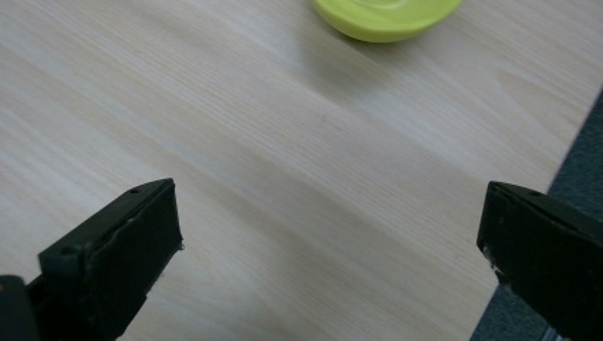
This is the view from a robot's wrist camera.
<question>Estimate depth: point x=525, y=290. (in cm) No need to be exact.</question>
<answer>7 centimeters</answer>
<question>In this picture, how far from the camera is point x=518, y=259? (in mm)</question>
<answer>75 millimeters</answer>
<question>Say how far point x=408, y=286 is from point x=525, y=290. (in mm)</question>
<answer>103 millimeters</answer>
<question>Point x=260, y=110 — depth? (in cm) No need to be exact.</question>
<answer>18 centimeters</answer>
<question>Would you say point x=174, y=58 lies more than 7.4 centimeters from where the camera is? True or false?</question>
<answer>true</answer>
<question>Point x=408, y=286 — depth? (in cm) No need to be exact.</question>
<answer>17 centimeters</answer>
